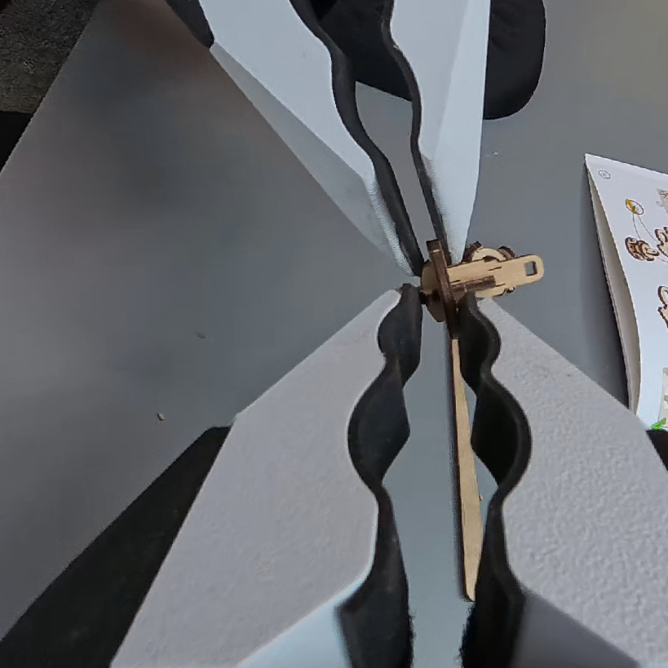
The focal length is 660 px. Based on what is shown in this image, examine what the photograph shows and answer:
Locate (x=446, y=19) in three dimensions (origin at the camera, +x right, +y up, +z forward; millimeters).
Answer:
(24, 64, 135)

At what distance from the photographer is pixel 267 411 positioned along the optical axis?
0.102 meters

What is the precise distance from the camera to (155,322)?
235 millimetres

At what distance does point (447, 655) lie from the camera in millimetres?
199

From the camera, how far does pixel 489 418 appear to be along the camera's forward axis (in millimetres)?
103

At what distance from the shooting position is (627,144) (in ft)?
1.089

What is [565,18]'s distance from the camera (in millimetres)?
371

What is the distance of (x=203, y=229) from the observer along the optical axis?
0.256 m

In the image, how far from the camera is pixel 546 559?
71mm

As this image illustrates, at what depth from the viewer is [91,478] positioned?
0.208 meters

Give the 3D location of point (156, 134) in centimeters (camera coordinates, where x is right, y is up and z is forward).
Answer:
(-6.5, 7.6, 27.3)
